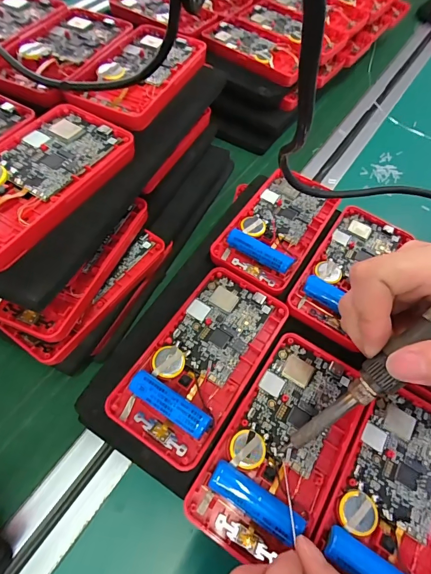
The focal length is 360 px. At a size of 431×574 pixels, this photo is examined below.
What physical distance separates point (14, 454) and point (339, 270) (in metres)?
0.259

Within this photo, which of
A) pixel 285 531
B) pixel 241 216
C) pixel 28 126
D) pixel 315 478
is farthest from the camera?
pixel 241 216

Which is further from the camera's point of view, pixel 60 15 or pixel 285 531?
pixel 60 15

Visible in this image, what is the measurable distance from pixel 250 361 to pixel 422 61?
0.569 m

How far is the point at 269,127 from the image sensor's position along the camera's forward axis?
1.305ft

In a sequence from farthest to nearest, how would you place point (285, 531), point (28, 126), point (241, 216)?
point (241, 216), point (28, 126), point (285, 531)

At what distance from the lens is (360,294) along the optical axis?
171 mm

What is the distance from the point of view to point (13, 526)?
8.42 inches

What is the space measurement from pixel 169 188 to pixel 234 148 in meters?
0.138

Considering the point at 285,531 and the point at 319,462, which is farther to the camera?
the point at 319,462

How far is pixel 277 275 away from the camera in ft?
0.851

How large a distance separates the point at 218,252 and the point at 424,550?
20.8cm

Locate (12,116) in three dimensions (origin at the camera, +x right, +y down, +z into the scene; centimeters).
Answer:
(-13.3, -11.2, 23.3)

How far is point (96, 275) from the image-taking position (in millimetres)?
231

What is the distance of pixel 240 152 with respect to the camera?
1.321ft

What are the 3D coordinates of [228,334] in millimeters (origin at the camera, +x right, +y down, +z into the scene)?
(9, 31, 231)

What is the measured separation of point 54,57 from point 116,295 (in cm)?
18.9

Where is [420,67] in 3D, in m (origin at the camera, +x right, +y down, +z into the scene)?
(0.300, -0.321, 0.519)

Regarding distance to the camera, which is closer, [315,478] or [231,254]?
[315,478]

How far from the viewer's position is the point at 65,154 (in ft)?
0.708

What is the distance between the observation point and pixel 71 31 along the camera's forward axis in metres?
0.292

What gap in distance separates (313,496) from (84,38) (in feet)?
1.191

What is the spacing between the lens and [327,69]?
1.407 ft
